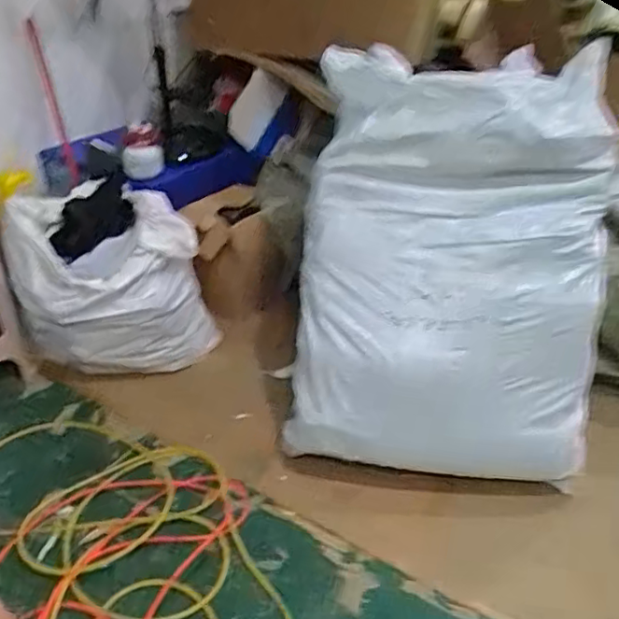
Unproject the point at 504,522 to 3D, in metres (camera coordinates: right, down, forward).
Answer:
(0.437, 0.477, 1.369)

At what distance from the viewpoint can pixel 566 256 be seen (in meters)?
1.391

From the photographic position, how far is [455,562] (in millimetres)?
1310

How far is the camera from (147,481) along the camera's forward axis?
4.651 ft

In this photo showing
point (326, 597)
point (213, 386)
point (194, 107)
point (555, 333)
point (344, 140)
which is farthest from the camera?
point (194, 107)

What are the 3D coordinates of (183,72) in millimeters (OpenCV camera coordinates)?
(-422, -794, 2039)

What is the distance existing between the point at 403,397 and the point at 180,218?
82.6cm

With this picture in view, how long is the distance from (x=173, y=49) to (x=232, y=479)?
4.650 ft

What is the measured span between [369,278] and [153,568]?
76.3 cm

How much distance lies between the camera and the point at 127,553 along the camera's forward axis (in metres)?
1.251

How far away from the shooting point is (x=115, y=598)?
1165 mm

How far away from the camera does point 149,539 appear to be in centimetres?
128.9

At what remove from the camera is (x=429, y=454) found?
1.433 m

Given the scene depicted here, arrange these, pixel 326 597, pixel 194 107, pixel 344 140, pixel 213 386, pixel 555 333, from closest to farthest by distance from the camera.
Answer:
pixel 326 597
pixel 555 333
pixel 344 140
pixel 213 386
pixel 194 107

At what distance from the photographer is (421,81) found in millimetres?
1331

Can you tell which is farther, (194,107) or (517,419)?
(194,107)

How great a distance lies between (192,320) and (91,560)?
706 mm

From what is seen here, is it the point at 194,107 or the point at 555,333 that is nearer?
the point at 555,333

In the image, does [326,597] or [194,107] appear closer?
[326,597]

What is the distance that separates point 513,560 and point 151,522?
78.0 cm

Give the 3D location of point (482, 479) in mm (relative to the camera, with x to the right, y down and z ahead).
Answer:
(405, 398, 1431)

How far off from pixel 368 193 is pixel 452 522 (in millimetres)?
766

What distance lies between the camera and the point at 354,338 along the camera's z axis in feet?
4.646
